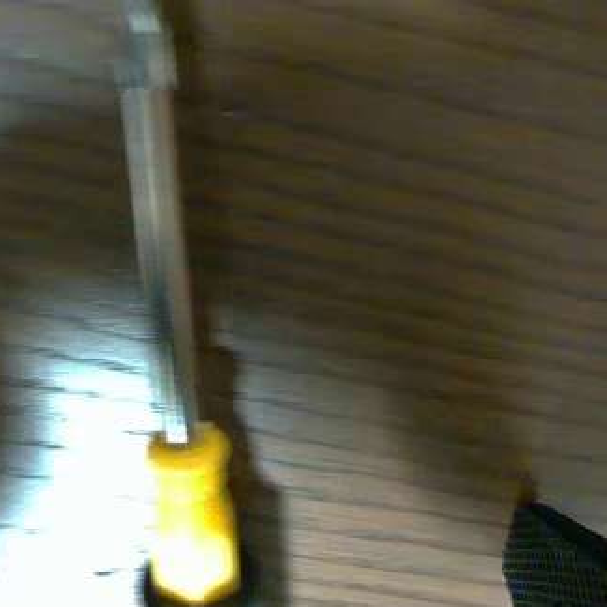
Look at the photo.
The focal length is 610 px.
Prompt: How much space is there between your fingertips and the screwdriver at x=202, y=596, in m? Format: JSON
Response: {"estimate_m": 0.013}

